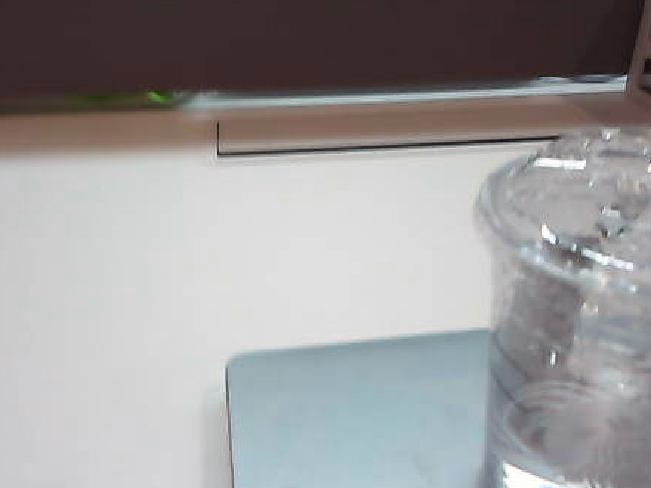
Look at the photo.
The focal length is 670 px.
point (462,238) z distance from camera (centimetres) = 48.1
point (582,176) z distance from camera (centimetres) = 21.4
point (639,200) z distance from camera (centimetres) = 20.1
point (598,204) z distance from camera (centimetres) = 19.9
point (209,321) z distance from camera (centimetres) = 39.3
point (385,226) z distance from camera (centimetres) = 49.5
